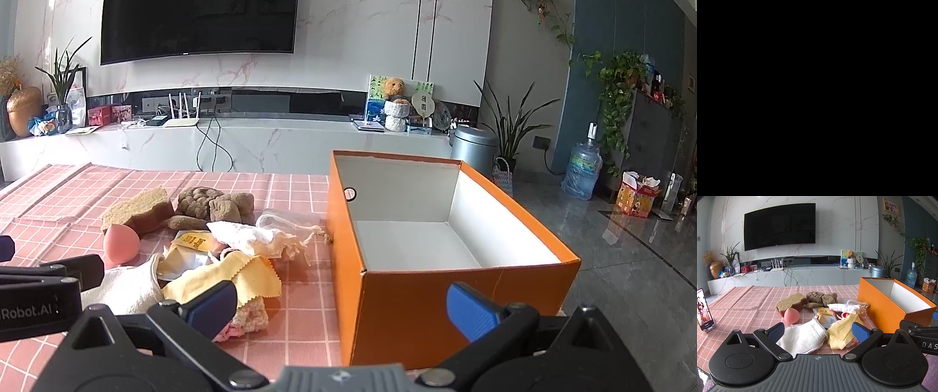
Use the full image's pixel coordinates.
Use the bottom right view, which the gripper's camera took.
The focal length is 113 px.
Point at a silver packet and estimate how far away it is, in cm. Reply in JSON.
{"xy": [827, 317], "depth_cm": 34.8}
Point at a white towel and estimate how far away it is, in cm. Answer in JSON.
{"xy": [802, 337], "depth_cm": 29.2}
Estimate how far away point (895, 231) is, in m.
1.632
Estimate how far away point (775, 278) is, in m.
1.634
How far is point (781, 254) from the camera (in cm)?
173.0
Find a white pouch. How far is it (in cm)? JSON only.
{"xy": [846, 308], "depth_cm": 33.6}
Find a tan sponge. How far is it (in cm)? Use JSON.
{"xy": [792, 302], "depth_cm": 42.1}
